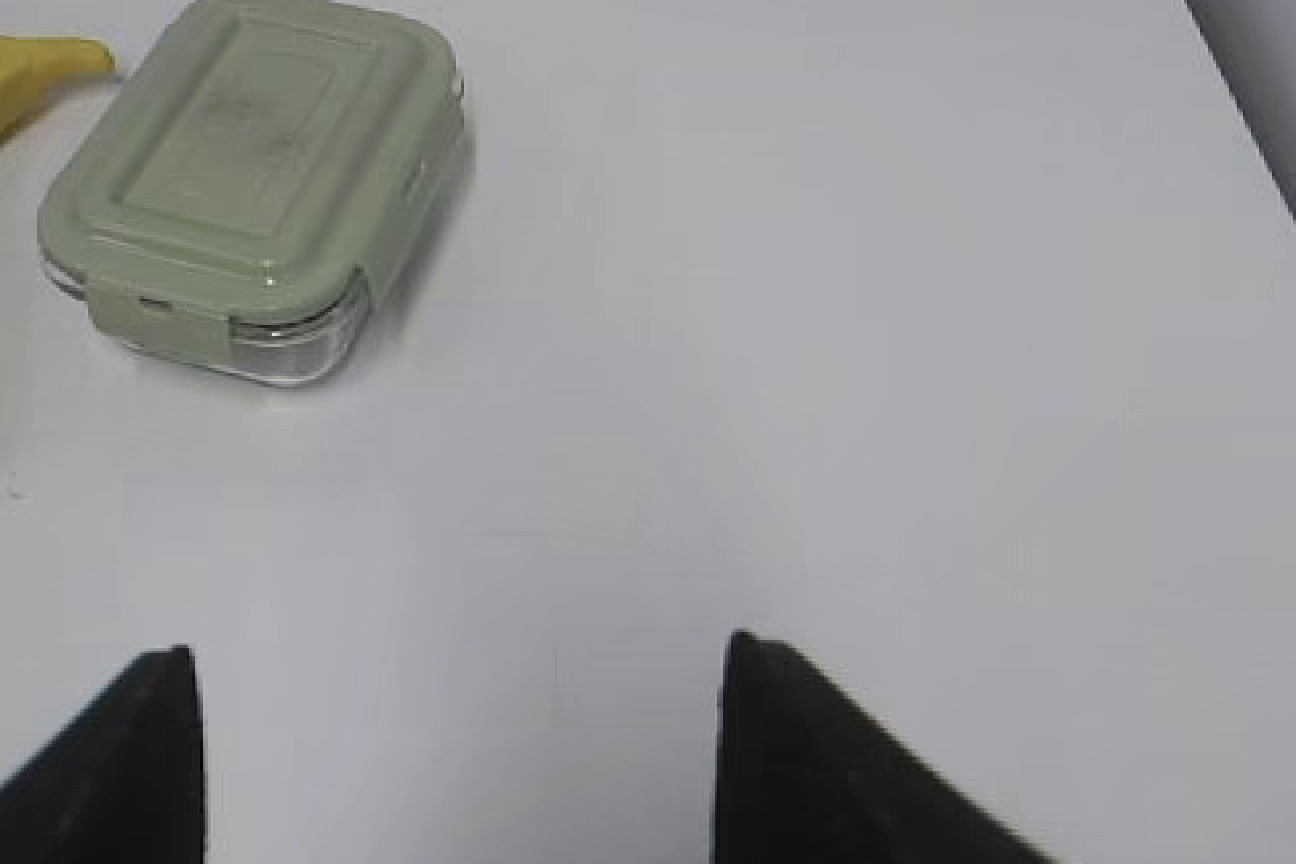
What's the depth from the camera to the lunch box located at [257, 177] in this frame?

~40.1 centimeters.

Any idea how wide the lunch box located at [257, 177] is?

~11.4 centimeters.

